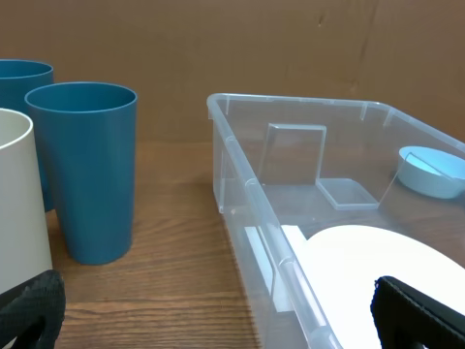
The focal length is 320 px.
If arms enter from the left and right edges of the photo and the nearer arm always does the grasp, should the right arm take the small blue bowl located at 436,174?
yes
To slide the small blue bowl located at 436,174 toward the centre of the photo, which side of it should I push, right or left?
right
